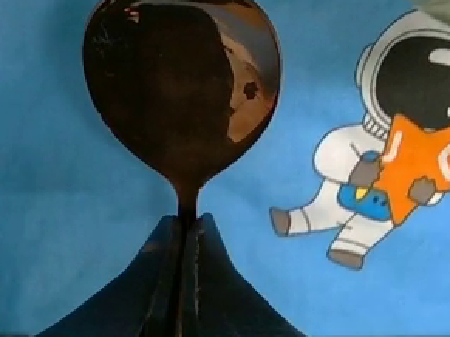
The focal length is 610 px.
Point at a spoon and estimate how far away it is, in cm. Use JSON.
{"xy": [181, 50], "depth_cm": 12.3}
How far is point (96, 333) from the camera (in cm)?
7.9
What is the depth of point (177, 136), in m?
0.129
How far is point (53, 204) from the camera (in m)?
0.163
